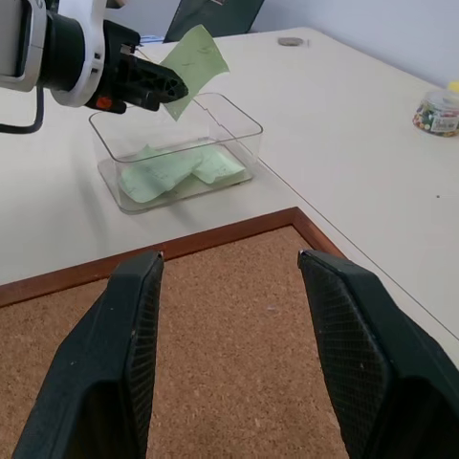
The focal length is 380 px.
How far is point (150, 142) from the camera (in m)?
0.447
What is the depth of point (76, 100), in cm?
27.4
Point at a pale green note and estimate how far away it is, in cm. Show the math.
Location: (195, 57)
Edges: (170, 53), (202, 86)
Size in pixels = √((202 − 170)² + (86 − 53)²) = 46 px
Physical size ≈ 4.1 cm
Depth = focal length × physical size ÷ size in pixels = 380 × 4.1 ÷ 46 = 33.9 cm
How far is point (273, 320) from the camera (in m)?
0.254
